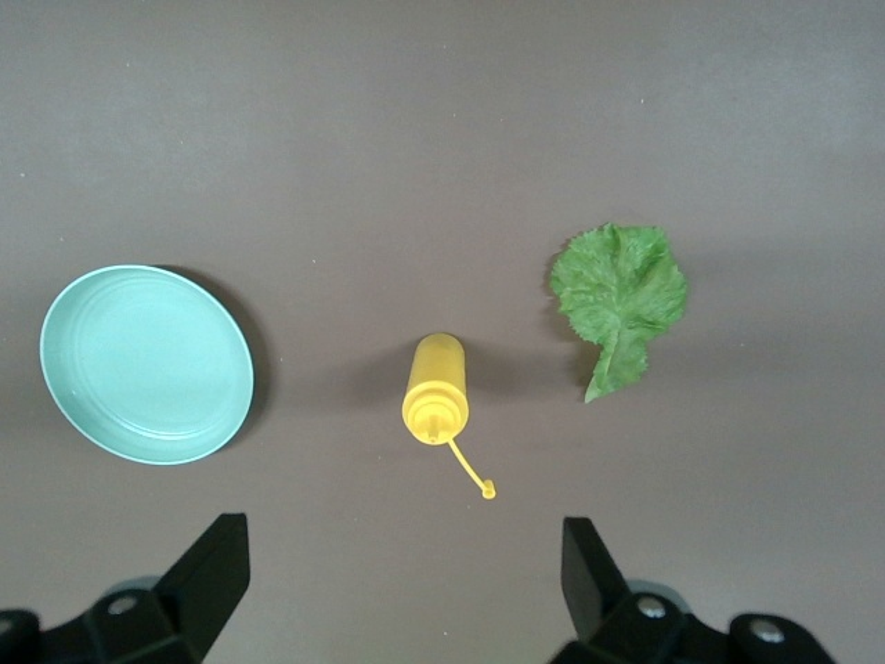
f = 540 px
Question: width of the plate near 145,358 in cm? No need to be exact.
Answer: 20

Question: Please determine how far apart the plate near 145,358 and the leaf near 618,284 are. Use cm. No need to be exact.
Answer: 45

Question: Please report the distance between the lens and the plate near 145,358. Use cm. No need to be exact.
Answer: 51

